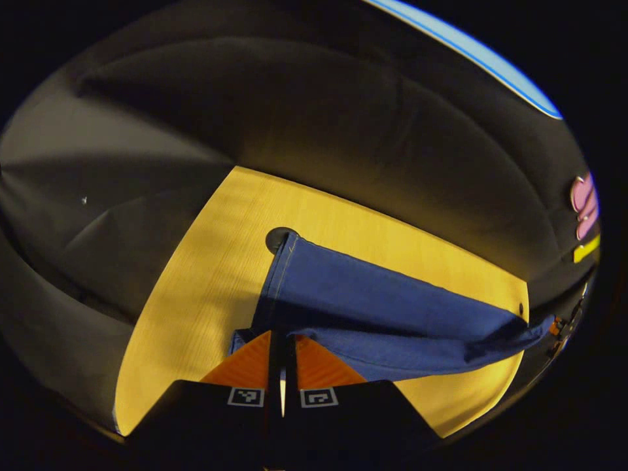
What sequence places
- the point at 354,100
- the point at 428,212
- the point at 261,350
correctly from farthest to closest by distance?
the point at 428,212, the point at 354,100, the point at 261,350

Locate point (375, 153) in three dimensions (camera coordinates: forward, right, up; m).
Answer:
(0.243, 0.082, 0.119)

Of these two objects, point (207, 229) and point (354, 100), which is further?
point (207, 229)

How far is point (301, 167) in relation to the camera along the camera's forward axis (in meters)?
0.320

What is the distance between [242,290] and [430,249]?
388mm

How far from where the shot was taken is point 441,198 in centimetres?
29.3

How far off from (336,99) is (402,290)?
12.87 inches

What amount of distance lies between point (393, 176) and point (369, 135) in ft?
0.295

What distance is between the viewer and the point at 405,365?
235mm

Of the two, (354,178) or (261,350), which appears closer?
(261,350)

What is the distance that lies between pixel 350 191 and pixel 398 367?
1.098 feet

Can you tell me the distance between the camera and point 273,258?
1.001ft

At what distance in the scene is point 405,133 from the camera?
0.635ft

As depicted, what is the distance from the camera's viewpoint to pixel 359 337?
0.255 meters

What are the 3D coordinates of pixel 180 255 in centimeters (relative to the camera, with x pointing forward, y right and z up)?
(26.5, -19.7, -3.4)

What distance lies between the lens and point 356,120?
0.197 m

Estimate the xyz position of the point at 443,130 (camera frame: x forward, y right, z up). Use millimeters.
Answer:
(167, 145, 127)

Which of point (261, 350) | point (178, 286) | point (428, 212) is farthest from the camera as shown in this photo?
point (428, 212)

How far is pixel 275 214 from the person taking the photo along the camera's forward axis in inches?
13.86

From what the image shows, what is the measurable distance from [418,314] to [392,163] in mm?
275

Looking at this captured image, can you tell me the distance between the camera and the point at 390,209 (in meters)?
0.377

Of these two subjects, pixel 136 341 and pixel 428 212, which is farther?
pixel 428 212

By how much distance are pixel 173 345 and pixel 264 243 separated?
8.66 inches
